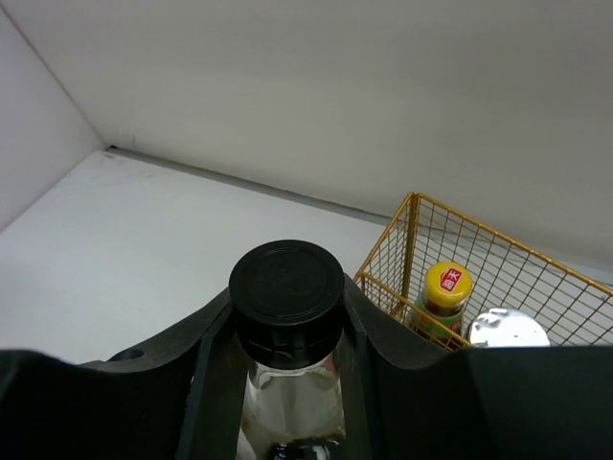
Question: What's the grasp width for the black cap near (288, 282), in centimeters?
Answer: 3.0 centimeters

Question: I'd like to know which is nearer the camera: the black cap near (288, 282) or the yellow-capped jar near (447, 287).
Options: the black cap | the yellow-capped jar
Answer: the black cap

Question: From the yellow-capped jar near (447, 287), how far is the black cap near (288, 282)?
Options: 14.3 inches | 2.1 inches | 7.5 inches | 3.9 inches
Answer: 7.5 inches

